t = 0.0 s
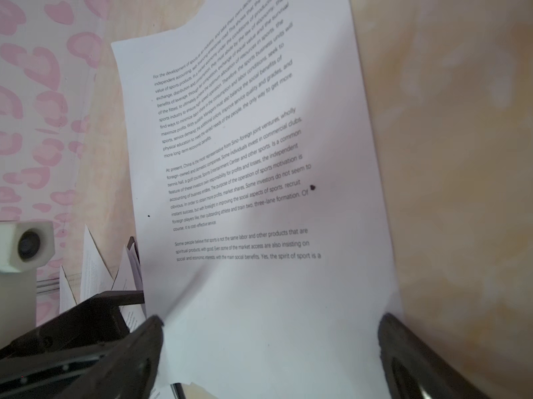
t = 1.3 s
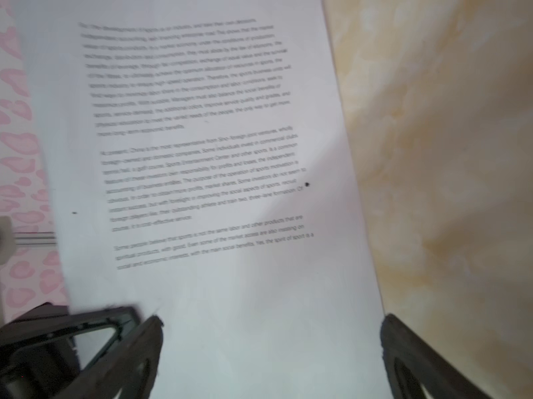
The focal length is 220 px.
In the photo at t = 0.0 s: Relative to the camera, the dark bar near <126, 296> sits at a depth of 19.7 centimetres.
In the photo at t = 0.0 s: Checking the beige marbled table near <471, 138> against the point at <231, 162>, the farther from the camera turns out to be the point at <231, 162>.
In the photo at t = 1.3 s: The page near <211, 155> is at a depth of 16.1 centimetres.
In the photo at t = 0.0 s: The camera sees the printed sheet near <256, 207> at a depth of 14.4 centimetres.
